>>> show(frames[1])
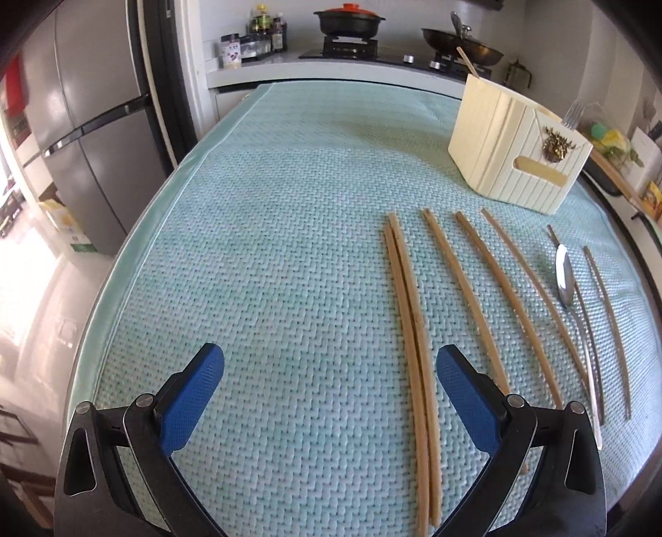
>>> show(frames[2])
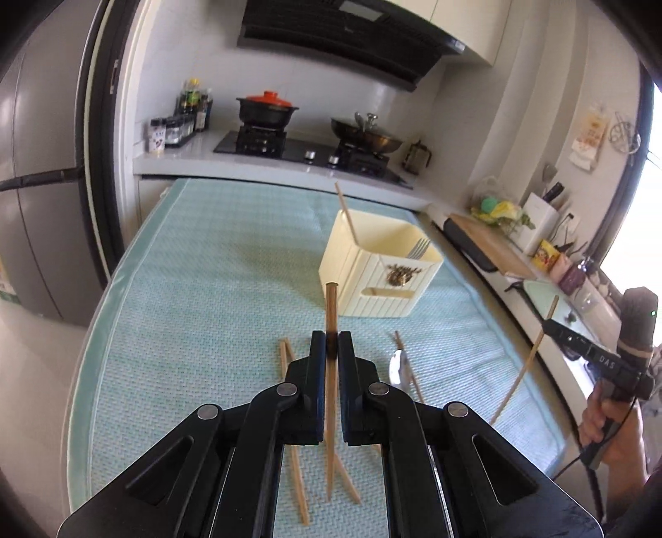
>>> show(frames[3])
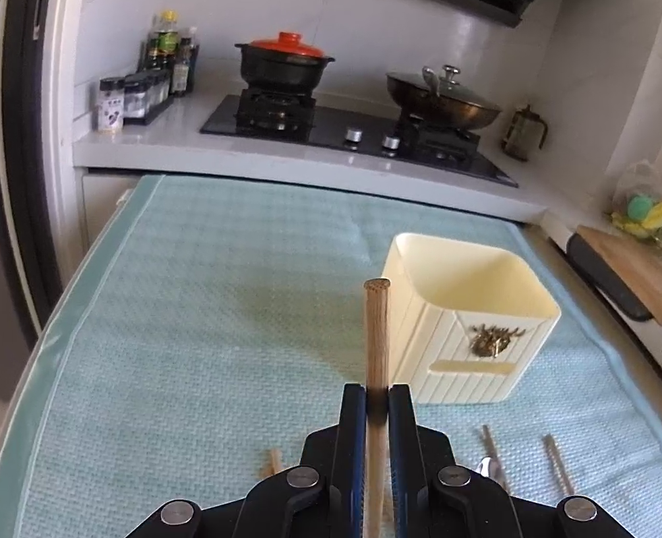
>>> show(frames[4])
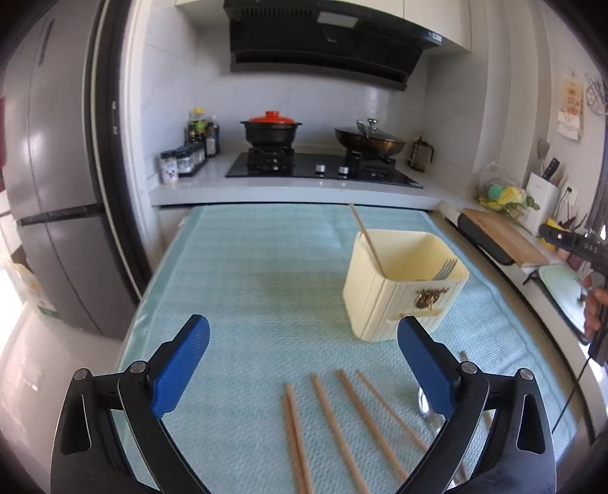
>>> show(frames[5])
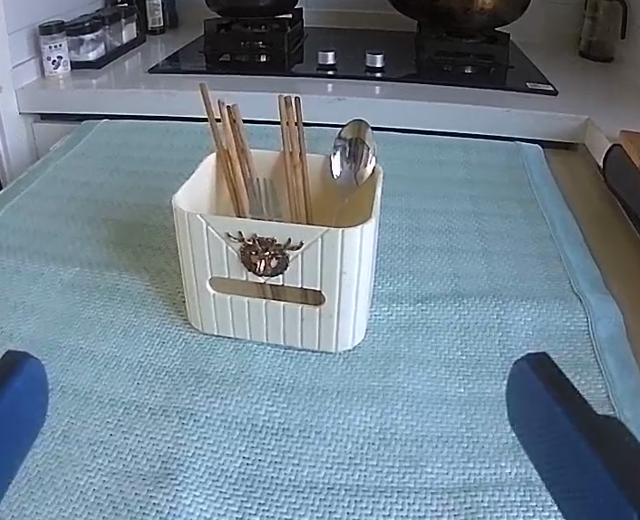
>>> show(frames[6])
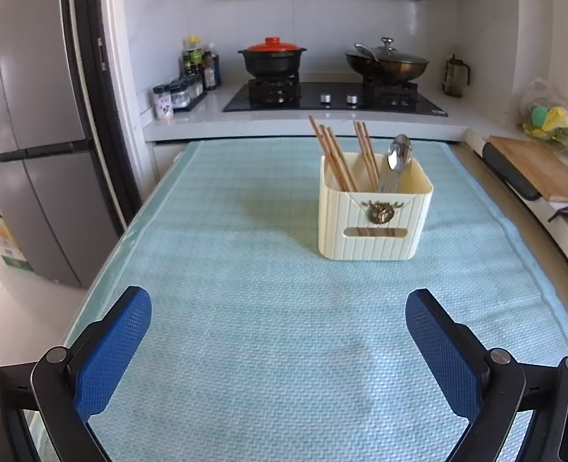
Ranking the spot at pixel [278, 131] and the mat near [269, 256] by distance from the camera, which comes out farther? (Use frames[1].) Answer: The spot at pixel [278, 131]
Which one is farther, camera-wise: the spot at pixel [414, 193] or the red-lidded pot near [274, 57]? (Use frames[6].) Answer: The red-lidded pot near [274, 57]
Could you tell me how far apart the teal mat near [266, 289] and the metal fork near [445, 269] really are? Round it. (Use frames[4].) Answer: 12 in
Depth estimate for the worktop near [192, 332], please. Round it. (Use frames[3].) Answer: 16 in
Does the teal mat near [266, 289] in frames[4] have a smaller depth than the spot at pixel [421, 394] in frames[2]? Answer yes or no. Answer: No
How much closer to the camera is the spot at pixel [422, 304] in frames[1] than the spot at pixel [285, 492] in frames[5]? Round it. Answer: 8 in
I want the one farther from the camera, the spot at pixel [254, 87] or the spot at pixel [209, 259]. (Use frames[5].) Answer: The spot at pixel [254, 87]
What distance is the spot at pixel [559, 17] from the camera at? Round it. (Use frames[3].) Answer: 41 in
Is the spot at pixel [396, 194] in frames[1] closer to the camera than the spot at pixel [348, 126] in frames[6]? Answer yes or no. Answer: Yes
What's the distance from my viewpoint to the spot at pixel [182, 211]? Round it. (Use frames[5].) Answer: 16 in
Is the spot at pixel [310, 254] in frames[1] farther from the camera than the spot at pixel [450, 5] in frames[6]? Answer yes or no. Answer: No
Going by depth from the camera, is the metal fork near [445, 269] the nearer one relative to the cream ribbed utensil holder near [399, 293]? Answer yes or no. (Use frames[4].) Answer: No
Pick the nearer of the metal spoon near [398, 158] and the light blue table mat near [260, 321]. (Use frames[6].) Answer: The light blue table mat
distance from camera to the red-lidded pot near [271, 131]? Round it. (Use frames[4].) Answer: 31 in
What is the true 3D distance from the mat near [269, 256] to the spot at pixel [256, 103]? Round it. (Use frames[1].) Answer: 16 in
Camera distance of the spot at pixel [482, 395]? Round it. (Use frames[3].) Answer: 15 in
